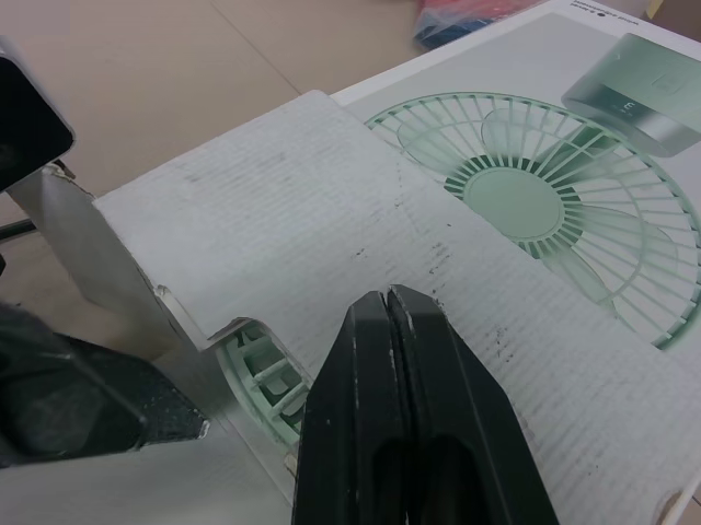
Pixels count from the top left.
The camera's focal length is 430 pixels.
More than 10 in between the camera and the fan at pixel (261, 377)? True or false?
False.
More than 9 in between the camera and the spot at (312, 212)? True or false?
False.
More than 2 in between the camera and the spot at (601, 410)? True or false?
True.
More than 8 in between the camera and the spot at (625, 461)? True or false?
False.
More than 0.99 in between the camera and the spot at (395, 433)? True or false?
True.
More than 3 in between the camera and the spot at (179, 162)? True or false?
True.
